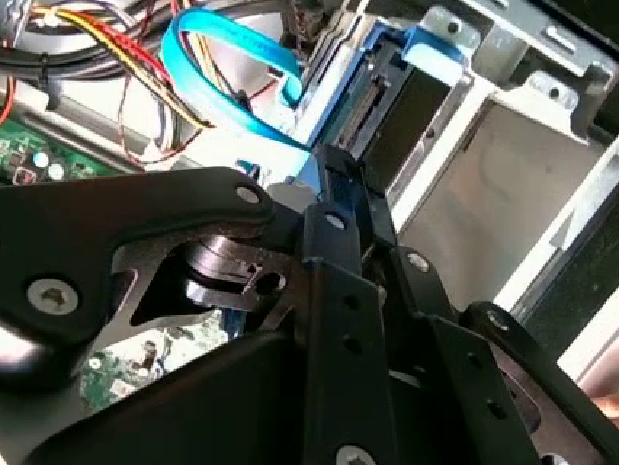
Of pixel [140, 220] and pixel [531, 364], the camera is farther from pixel [531, 364].
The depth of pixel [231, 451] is 2.7 inches.
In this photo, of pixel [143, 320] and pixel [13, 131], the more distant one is pixel [13, 131].
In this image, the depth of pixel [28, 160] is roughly 12.0 inches.
